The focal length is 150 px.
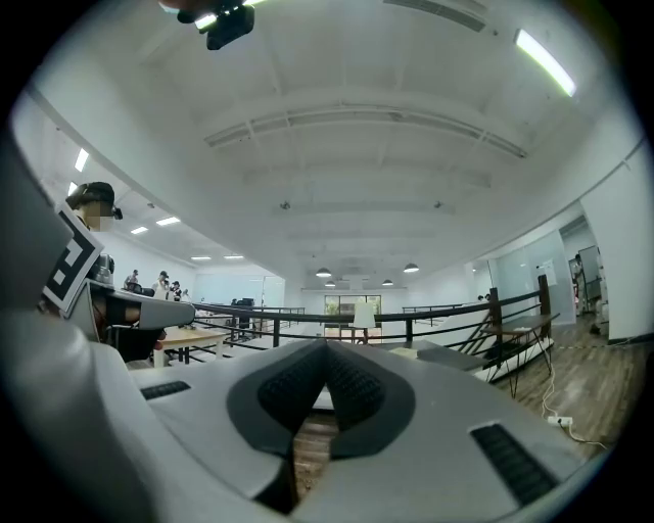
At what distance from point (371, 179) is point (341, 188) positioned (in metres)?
0.648

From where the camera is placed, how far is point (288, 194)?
3260 millimetres

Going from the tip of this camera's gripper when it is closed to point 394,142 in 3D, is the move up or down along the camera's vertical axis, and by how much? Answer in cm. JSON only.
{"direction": "up", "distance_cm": 193.7}

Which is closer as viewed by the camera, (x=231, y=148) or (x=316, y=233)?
(x=231, y=148)

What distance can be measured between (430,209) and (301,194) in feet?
11.069

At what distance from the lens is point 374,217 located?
405.0cm

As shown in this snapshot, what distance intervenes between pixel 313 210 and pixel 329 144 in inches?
73.18

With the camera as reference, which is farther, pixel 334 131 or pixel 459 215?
pixel 459 215

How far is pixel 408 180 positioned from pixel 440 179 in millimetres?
734

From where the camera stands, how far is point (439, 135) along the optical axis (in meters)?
1.675

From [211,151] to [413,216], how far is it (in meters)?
4.718

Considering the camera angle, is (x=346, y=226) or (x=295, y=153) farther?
(x=346, y=226)

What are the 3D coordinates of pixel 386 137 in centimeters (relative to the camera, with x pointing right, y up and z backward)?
(91.5, 189.5, -190.2)

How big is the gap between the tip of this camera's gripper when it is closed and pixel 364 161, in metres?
3.014

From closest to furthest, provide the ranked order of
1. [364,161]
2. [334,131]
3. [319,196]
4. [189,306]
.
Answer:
1. [189,306]
2. [334,131]
3. [364,161]
4. [319,196]

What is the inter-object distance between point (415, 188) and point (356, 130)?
1.905m

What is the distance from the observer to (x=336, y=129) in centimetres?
182.8

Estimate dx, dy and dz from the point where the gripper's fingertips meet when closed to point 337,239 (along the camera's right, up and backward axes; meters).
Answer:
(0.362, 0.765, -4.989)

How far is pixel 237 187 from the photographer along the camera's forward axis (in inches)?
100.76

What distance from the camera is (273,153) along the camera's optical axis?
220.5 centimetres

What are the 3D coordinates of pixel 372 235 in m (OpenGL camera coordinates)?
(1.463, 0.819, -4.818)

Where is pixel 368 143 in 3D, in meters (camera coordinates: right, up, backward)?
(0.652, 1.855, -2.046)

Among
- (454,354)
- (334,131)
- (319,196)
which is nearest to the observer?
(454,354)

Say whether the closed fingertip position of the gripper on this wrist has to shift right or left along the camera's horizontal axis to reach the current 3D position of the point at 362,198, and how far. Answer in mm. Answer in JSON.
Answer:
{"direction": "right", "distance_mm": 828}

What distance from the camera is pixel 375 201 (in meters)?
3.479

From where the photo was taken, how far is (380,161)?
2373 millimetres

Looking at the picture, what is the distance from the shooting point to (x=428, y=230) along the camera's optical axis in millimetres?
4506
